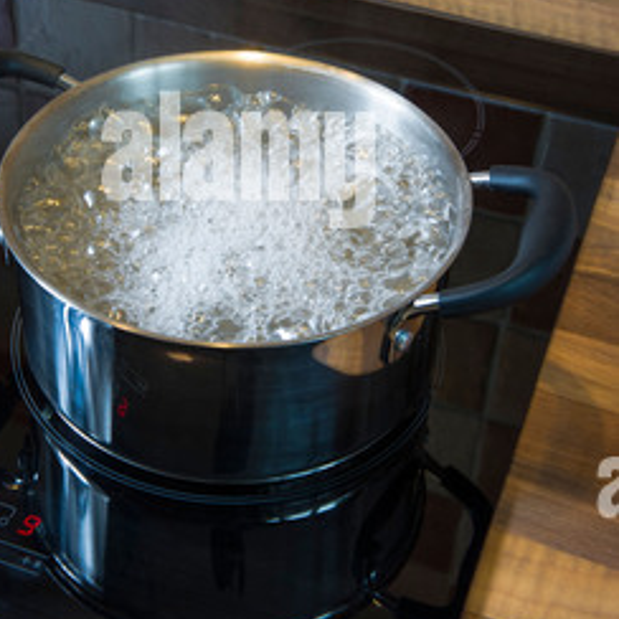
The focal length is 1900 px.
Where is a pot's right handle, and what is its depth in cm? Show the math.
Location: (531, 249)
Edges: (457, 315), (561, 181)
Span in the image = sqrt((561 - 457)^2 + (315 - 181)^2) = 170 px
Physical span ≈ 8.4 cm
Distance from the camera = focal length * physical span / span in the image = 1900 * 8.4 / 170 = 93.9 cm
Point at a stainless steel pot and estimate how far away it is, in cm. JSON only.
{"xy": [211, 376], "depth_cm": 89.8}
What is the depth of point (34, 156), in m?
1.054
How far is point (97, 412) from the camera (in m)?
0.947
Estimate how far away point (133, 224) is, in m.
1.021
